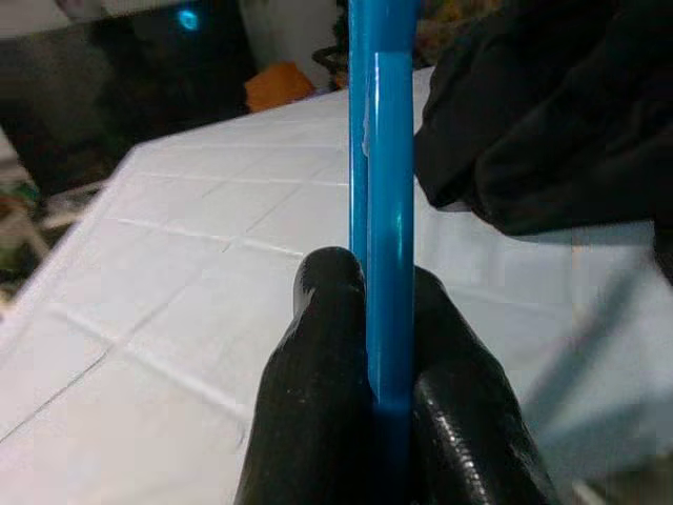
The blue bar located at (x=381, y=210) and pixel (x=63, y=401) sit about 21.6 centimeters from each other.
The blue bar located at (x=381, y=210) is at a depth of 6.0 centimeters.
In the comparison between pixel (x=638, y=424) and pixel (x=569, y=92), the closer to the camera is pixel (x=638, y=424).
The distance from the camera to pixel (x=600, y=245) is 23.7 centimeters.
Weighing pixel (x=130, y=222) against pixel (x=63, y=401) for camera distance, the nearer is pixel (x=63, y=401).
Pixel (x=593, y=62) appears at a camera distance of 22.2 centimeters.
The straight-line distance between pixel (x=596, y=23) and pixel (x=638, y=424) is 21.1 centimeters.
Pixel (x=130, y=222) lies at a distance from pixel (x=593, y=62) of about 39.0 centimeters.
